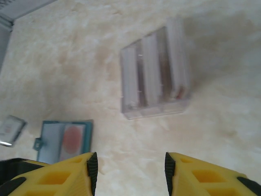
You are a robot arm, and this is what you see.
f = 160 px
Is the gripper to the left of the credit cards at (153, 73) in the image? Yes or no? Yes
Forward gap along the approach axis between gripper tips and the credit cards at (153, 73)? 115 mm
